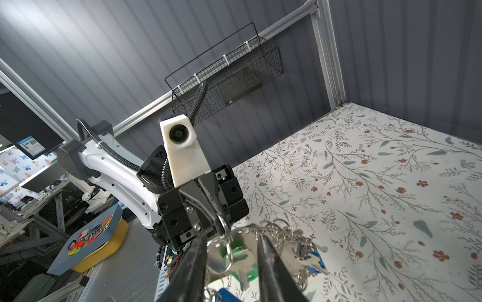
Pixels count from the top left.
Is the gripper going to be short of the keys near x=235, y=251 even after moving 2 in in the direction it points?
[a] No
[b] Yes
a

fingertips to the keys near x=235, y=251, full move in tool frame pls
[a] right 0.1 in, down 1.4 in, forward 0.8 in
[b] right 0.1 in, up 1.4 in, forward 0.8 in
a

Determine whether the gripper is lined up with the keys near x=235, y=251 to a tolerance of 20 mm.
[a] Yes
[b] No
b

